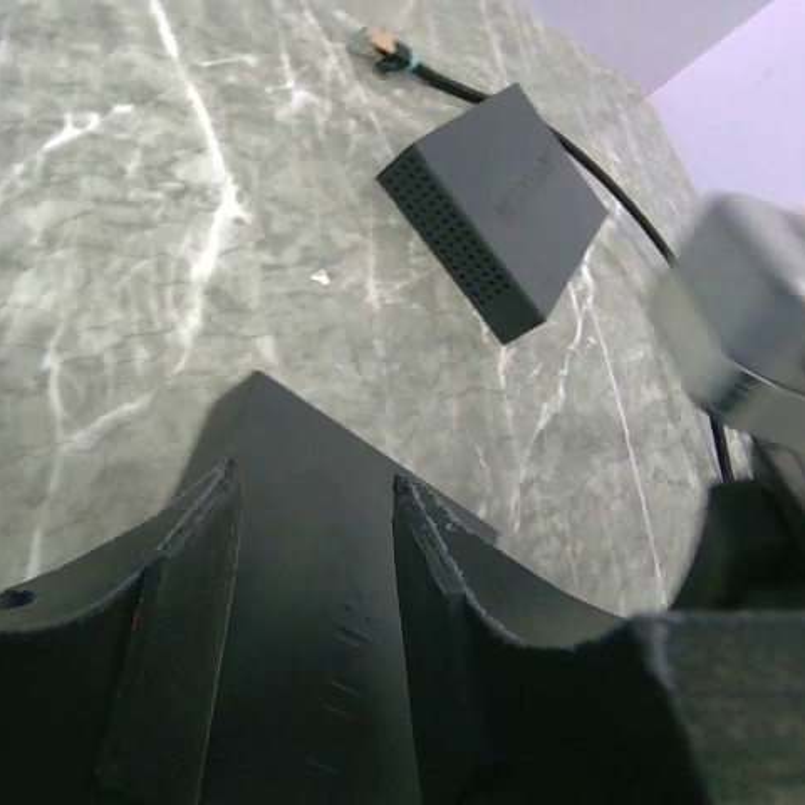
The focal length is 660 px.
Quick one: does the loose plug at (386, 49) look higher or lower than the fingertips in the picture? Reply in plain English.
In the picture, the loose plug at (386, 49) appears higher than the fingertips.

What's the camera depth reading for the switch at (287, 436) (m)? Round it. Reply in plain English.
Around 0.18 metres.

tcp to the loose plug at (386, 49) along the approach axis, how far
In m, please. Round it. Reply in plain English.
0.29 metres in the pointing direction.

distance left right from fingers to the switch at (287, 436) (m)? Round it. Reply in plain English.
0.01 metres left or so.

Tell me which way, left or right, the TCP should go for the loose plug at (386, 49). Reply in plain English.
I'd say right.

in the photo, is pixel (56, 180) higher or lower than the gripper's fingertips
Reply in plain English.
In the photo, pixel (56, 180) appears higher than the gripper's fingertips.

